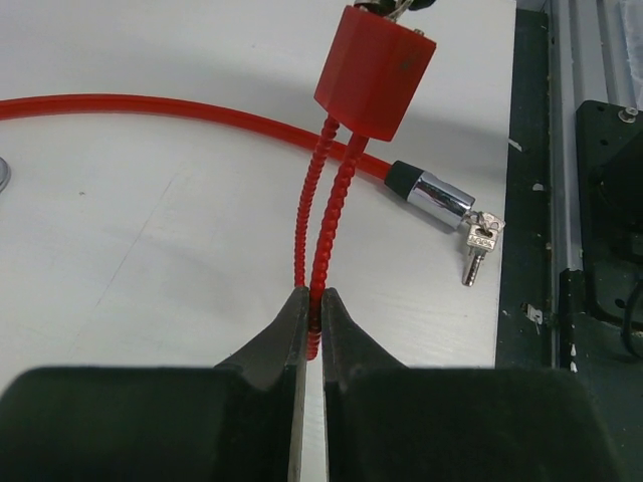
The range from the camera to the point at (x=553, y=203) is 0.30 metres.
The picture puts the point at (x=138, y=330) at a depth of 0.23 metres.
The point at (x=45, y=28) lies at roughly 0.36 metres from the camera.
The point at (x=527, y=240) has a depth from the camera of 0.29 metres.
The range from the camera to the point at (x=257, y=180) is 0.29 metres.
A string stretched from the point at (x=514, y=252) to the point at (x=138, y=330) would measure 0.26 metres.
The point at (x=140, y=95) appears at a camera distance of 0.31 metres.
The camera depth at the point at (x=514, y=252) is 0.28 metres.
